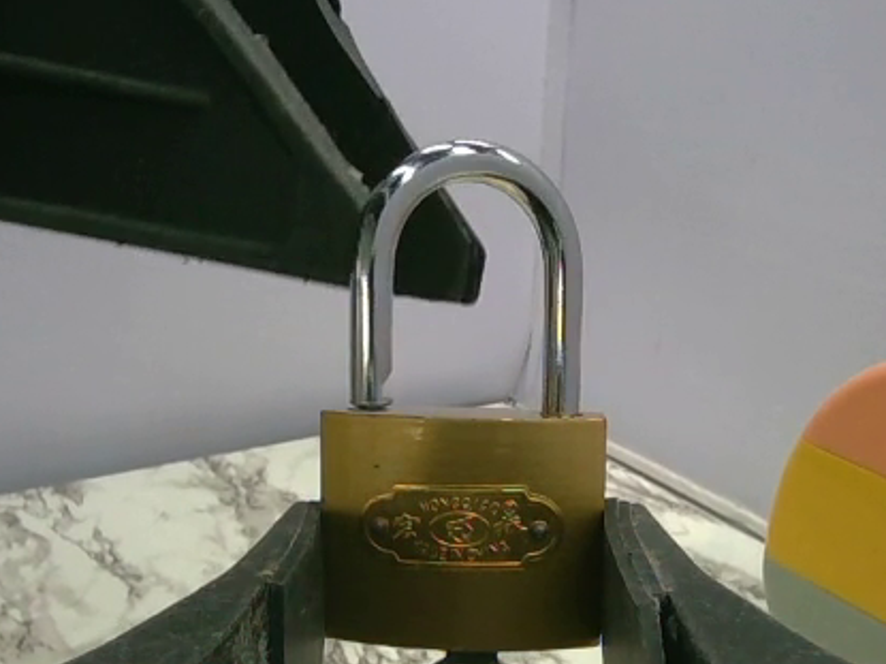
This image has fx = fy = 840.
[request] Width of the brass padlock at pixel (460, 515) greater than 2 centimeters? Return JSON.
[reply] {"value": true}
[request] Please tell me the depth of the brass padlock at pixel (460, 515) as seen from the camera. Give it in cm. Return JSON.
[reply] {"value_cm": 13.5}
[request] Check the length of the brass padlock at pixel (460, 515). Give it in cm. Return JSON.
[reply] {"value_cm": 8.3}
